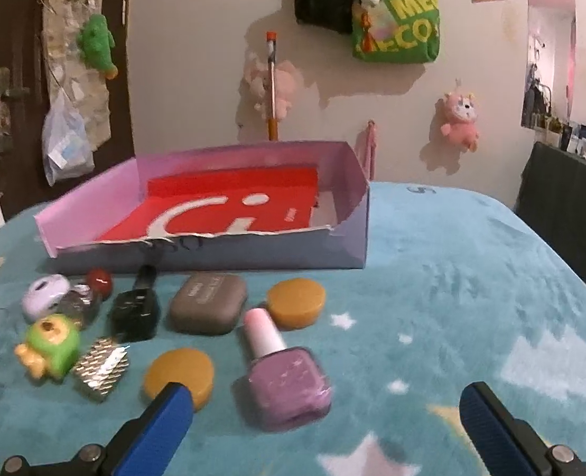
closer to camera: the spot at (502,269) or the spot at (488,120)?
[1] the spot at (488,120)
[2] the spot at (502,269)
=> 2
What is the distance between the camera and the spot at (182,273)?
[1] 154.8cm
[2] 46.1cm
[3] 25.1cm
[4] 84.5cm
=> 3
Estimate how far from the lens the spot at (376,374) is.
[1] 28.8cm
[2] 8.0cm
[3] 15.2cm
[4] 54.7cm
=> 3
How far does the camera sit from the spot at (110,419)?
[1] 13.1cm
[2] 20.3cm
=> 1
the depth at the spot at (253,222)?
[1] 51.3cm
[2] 33.4cm
[3] 79.0cm
=> 2
At what distance from the camera does the spot at (410,211) appear?
[1] 70.4cm
[2] 35.4cm
[3] 17.8cm
=> 2
